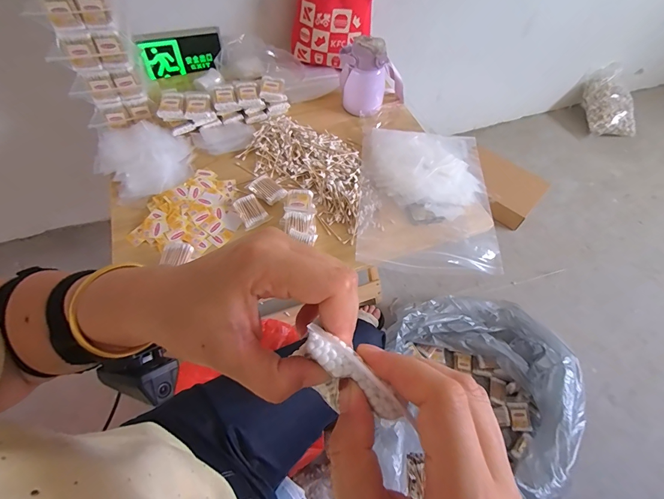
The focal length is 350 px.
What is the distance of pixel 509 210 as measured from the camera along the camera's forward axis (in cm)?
131.3

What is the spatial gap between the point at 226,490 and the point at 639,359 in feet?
4.451

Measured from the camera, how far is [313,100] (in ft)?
3.033

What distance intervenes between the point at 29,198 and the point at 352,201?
107.1 centimetres

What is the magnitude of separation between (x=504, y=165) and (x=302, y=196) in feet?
3.337

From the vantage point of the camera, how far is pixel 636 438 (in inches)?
39.53

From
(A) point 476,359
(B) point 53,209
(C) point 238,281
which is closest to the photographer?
(C) point 238,281

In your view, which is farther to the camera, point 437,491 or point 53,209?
point 53,209

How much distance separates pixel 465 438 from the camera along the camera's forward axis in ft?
0.422

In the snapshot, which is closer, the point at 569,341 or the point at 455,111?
the point at 569,341

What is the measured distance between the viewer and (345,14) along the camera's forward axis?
0.875m

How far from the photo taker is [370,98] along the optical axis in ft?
2.859

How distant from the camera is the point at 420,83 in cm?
134.4

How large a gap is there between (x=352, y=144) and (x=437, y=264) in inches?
14.48

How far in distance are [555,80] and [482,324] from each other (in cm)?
122.8

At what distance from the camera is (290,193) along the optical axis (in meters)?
0.733

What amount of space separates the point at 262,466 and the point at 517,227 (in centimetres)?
125.4

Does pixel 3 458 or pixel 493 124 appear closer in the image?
pixel 3 458

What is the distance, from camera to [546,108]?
171.3 cm

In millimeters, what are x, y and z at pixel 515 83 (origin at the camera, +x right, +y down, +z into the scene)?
(785, -713, 1486)

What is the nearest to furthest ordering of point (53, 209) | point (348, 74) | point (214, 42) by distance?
point (348, 74) → point (214, 42) → point (53, 209)

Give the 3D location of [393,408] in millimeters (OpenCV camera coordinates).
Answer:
(29, 74, 162)

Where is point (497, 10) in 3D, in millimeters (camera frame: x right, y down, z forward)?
(576, -831, 1206)
